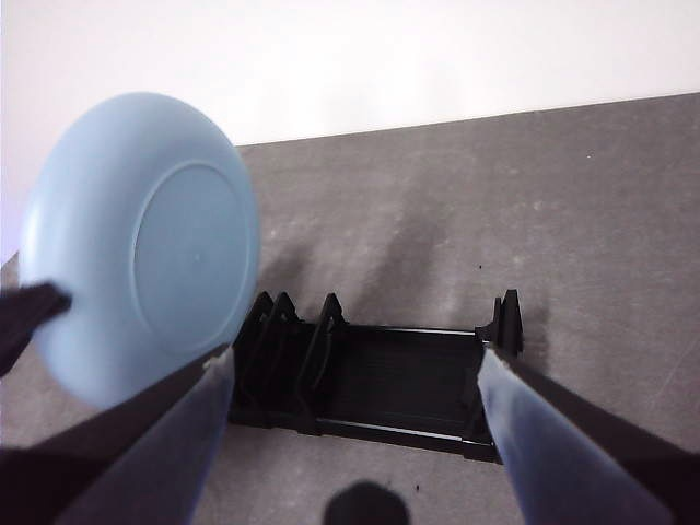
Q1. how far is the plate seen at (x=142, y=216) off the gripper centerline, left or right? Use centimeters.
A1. 13.3cm left

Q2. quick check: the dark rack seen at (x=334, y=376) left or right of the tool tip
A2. Left

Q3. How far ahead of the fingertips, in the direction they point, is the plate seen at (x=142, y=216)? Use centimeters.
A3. 18.1cm

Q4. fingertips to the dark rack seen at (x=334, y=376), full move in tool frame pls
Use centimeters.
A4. 2.4cm left, 21.6cm down, 30.4cm forward

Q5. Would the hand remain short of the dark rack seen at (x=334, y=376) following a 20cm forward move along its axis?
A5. Yes

